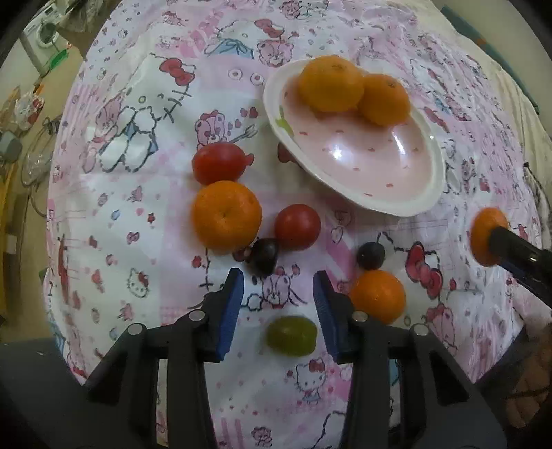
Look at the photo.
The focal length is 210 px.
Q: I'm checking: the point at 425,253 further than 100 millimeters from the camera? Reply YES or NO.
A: YES
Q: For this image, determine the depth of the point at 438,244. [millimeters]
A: about 166 millimeters
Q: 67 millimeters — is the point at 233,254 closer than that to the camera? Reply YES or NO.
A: NO
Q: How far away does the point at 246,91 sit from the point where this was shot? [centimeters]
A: about 16.6 centimeters
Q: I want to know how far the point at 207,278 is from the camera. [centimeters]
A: about 12.8 centimeters
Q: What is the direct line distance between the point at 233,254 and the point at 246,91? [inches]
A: about 5.6 inches
